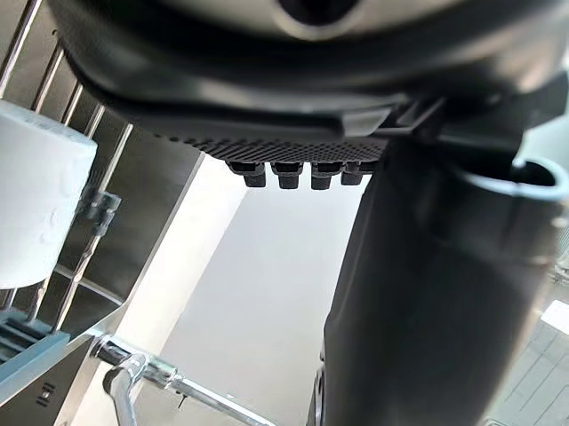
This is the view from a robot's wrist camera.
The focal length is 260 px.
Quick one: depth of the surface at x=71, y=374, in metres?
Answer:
It's 0.407 metres away.
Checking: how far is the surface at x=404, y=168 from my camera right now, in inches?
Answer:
Roughly 2.0 inches from the viewpoint.
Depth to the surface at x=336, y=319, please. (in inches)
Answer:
2.6 inches.
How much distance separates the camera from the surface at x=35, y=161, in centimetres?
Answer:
Around 16.7 centimetres.
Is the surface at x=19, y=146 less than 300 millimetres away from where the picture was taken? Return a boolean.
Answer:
true
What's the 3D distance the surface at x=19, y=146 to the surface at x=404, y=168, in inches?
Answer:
Somewhere around 8.6 inches.
